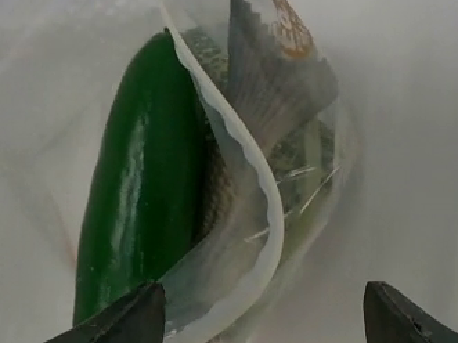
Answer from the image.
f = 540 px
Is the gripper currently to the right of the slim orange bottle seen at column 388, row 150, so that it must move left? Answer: no slim orange bottle in this image
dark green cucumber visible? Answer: yes
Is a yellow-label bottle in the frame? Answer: no
